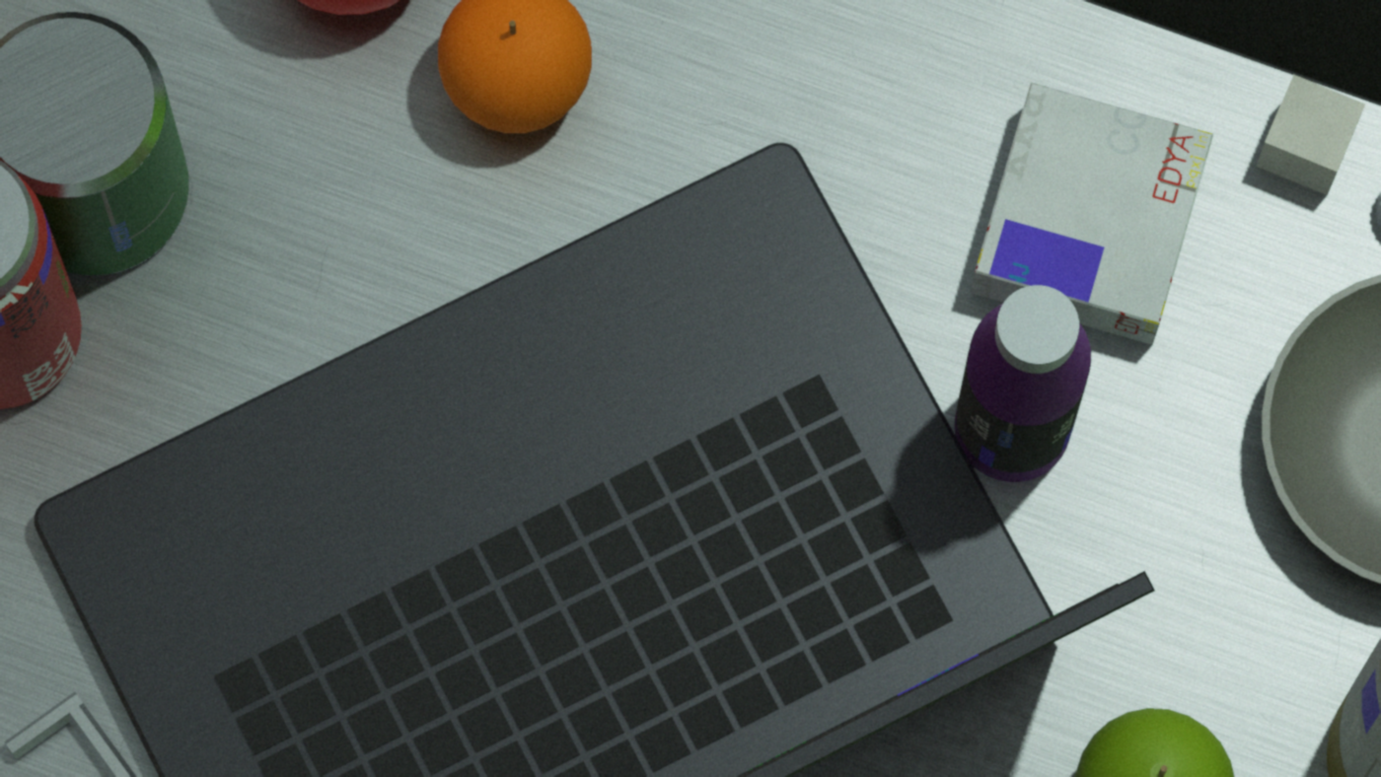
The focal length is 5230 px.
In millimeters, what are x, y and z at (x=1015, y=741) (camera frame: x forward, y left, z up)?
(2018, -126, -137)

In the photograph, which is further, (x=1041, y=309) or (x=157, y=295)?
(x=157, y=295)

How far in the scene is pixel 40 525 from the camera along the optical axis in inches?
79.78

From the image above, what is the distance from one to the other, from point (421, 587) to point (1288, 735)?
1.115ft

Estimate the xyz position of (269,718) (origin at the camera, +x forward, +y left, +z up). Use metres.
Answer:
(2.005, 0.161, -0.127)

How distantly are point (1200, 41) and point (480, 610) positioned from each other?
372mm

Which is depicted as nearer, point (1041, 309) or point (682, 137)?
point (1041, 309)

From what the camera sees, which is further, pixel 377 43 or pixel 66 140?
pixel 377 43

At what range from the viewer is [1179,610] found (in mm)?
2032

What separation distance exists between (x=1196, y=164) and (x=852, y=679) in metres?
0.245

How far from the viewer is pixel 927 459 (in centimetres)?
203.6

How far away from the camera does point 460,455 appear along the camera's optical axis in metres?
2.035

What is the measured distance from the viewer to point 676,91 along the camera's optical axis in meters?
2.088

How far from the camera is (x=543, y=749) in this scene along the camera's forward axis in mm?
2003

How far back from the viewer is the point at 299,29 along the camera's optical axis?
209.4 cm

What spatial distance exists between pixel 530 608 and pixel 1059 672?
0.207 metres

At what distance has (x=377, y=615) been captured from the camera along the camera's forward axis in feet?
6.616
